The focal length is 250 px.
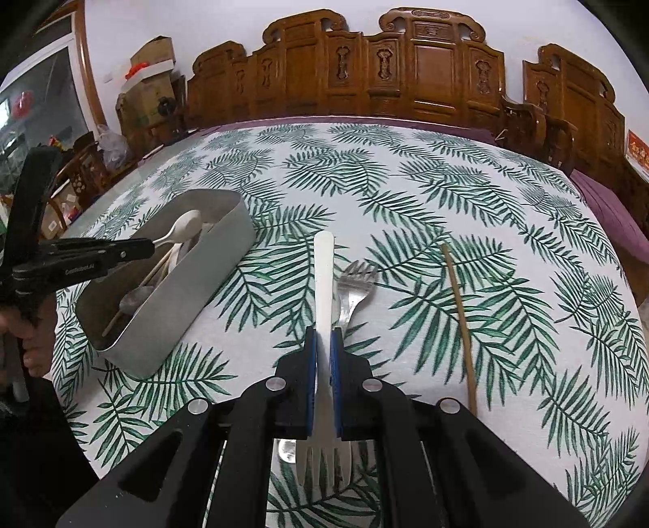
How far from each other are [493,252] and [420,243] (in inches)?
3.25

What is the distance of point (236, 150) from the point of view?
0.525 metres

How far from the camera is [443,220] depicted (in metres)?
0.260

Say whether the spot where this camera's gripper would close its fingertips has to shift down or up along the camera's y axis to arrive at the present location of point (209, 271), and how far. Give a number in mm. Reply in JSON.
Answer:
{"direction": "up", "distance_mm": 39}

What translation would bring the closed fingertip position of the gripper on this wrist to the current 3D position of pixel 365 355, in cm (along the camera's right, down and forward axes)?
(2.9, 2.1, 3.9)

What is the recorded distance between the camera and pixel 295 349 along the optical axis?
0.179m

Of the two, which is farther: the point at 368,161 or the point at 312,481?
the point at 368,161

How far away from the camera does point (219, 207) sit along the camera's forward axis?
0.900 feet

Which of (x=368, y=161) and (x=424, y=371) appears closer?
(x=424, y=371)

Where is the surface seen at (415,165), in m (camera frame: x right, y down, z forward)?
(0.153, -0.179, 0.364)

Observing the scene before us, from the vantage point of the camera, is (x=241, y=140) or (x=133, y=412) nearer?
(x=133, y=412)

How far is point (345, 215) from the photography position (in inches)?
11.06

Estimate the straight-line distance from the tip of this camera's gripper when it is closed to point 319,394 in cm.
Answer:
2.8

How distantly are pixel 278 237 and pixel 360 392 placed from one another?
21.4 centimetres

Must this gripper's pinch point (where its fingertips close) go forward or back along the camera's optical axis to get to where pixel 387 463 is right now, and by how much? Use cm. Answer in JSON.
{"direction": "back", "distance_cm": 8.2}

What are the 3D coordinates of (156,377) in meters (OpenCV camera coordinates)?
(-0.143, 0.089, 0.166)

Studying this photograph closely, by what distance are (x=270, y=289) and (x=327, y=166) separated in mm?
258

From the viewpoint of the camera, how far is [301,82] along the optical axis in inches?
42.48

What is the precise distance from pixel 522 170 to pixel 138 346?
0.642 m

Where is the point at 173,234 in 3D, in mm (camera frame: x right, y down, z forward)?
(-156, -41, 226)

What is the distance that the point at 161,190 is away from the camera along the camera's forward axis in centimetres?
44.4

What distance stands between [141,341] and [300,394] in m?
0.152

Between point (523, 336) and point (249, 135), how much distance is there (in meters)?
0.749

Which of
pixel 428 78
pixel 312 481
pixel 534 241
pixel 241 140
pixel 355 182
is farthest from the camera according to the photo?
pixel 428 78

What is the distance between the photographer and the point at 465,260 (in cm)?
21.5

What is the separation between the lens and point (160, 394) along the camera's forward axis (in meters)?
0.156

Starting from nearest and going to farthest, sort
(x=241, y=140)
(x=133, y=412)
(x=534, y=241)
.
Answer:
(x=133, y=412), (x=534, y=241), (x=241, y=140)
